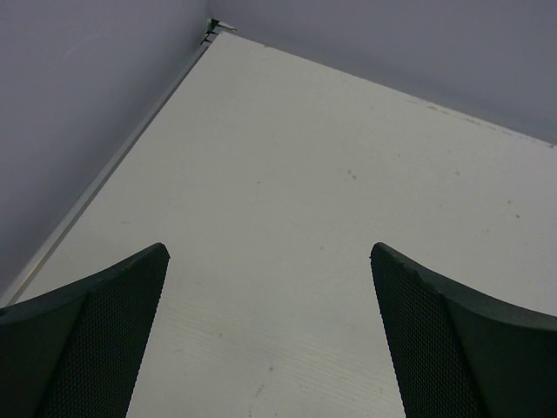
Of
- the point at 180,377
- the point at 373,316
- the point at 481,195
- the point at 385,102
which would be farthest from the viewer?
the point at 385,102

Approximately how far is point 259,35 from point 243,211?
1.352ft

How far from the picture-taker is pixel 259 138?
1.672 feet

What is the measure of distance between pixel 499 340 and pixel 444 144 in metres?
0.577

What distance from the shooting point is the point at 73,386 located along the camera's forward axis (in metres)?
0.083

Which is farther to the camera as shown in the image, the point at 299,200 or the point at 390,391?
the point at 299,200

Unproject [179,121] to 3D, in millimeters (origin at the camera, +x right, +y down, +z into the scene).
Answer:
(-155, -134, 502)

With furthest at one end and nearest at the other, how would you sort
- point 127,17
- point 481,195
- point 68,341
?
point 481,195, point 127,17, point 68,341

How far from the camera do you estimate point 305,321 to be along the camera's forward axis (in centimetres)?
37.7

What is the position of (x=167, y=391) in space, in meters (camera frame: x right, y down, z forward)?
(-0.111, 0.171, 0.319)

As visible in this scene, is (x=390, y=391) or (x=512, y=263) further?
(x=512, y=263)

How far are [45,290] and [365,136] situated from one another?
477 millimetres

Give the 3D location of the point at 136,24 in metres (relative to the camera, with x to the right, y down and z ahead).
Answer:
(-0.201, -0.255, 0.457)

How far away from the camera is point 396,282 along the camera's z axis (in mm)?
118

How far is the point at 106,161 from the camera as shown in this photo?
0.464 m

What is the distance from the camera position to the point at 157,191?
43.3 centimetres

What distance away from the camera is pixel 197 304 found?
36.7 centimetres

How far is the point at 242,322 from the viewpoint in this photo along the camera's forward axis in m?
0.364

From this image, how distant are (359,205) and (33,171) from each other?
1.304 ft

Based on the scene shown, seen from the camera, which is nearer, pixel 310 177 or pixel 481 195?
pixel 310 177

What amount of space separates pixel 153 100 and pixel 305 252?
342 mm

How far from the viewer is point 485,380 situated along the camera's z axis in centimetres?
7.1

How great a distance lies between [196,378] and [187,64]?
19.51 inches
